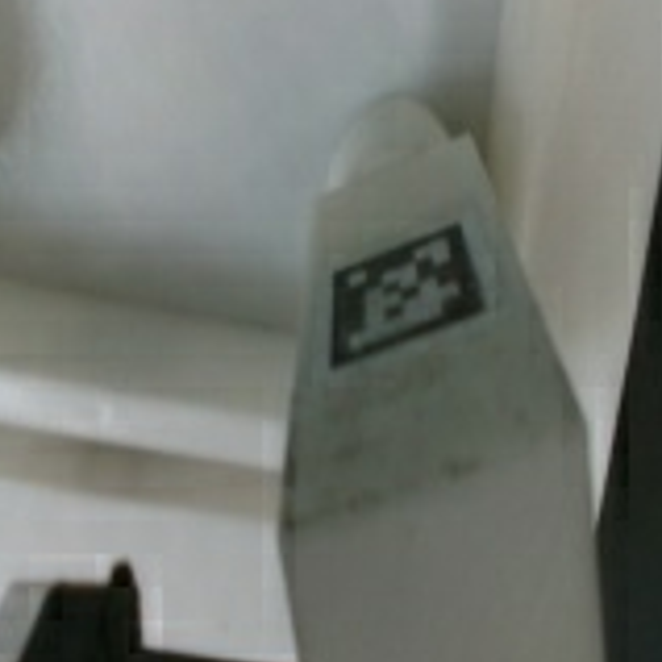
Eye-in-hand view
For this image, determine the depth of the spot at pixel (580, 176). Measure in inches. 4.9
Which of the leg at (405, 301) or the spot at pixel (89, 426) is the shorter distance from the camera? leg at (405, 301)
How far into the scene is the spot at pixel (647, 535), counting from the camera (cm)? 17.4
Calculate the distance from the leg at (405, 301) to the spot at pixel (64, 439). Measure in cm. 8.4
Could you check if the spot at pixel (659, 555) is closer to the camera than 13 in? yes
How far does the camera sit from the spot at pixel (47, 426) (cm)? 14.0
